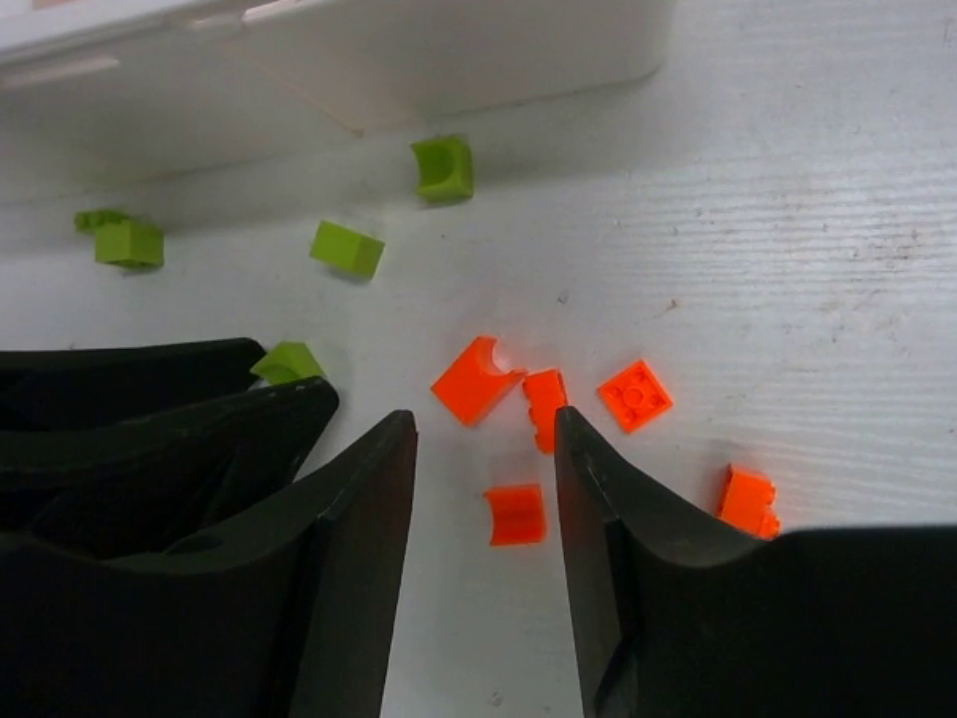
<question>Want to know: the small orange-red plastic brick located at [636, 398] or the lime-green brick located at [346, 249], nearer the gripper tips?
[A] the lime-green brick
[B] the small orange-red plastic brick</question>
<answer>[B] the small orange-red plastic brick</answer>
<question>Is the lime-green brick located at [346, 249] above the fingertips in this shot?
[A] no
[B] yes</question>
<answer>[B] yes</answer>
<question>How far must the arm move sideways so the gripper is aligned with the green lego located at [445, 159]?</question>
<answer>0.5 inches to the left</answer>
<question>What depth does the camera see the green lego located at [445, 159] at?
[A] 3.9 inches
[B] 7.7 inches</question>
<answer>[B] 7.7 inches</answer>
